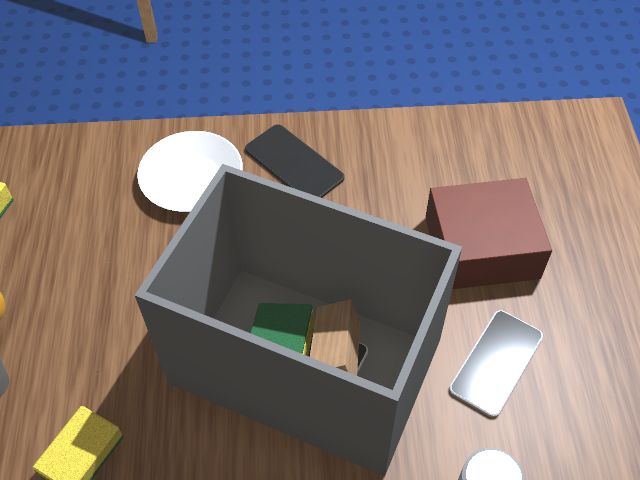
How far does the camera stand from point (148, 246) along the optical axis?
1.166 metres

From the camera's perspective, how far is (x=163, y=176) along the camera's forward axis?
48.64 inches

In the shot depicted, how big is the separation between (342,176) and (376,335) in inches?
10.73

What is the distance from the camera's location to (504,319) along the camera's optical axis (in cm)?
108.3

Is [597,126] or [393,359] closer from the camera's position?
[393,359]

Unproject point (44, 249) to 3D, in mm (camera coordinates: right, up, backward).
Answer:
(-397, -14, -1165)

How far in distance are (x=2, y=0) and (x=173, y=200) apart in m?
1.654

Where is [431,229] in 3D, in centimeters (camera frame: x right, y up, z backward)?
(15.9, 1.5, -115.6)

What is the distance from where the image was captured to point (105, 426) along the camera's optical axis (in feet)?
3.208

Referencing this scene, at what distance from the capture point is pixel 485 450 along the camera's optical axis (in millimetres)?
862

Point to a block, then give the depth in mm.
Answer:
(337,336), 980 mm

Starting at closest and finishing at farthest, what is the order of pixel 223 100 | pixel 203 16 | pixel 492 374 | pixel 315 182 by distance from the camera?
1. pixel 492 374
2. pixel 315 182
3. pixel 223 100
4. pixel 203 16

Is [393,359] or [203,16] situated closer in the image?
[393,359]

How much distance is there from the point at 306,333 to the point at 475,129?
0.481 meters

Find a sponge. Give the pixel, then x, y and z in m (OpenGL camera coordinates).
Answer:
[79, 448], at (-0.286, -0.248, -0.962)

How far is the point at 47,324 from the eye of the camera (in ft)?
3.589

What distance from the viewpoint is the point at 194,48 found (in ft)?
7.774

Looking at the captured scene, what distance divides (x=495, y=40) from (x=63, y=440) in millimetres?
1830

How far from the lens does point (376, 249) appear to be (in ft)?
3.129
